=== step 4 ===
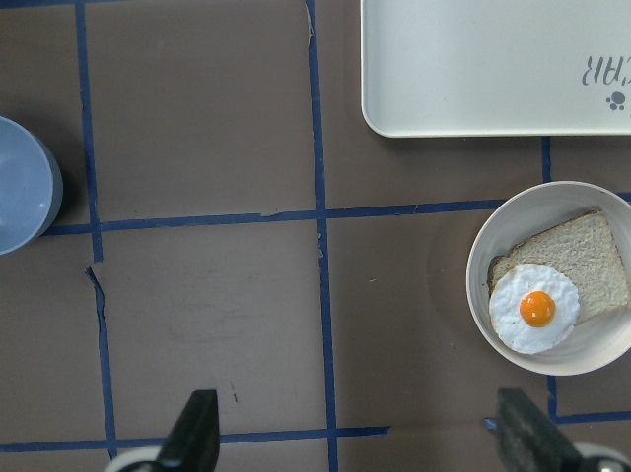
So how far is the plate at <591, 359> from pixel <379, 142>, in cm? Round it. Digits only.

32

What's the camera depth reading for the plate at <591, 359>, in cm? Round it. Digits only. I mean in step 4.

48

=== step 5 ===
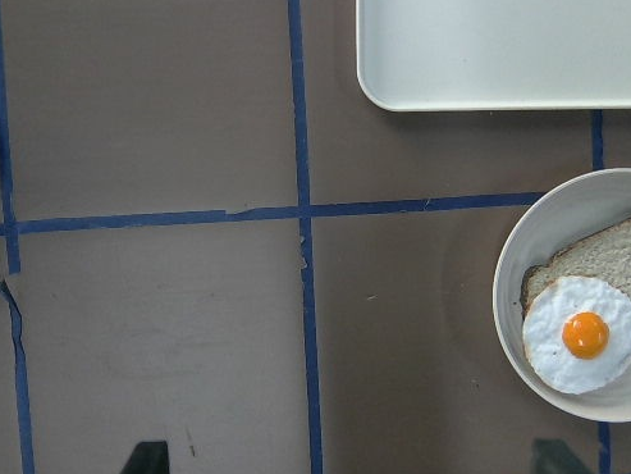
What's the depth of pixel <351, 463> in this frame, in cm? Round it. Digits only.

50

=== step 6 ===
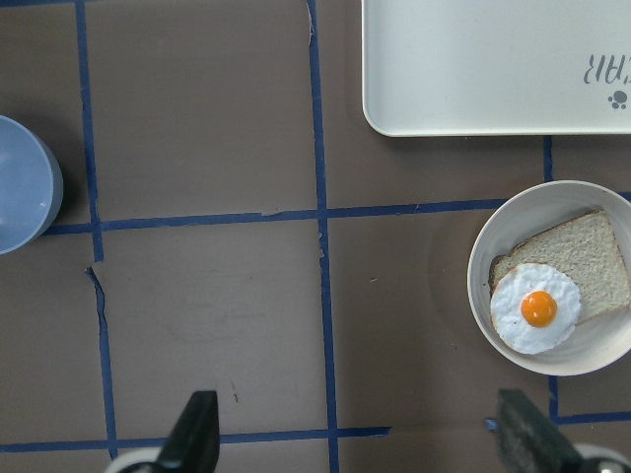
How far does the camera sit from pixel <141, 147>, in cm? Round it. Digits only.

48

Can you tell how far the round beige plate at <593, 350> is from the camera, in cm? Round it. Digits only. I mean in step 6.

48

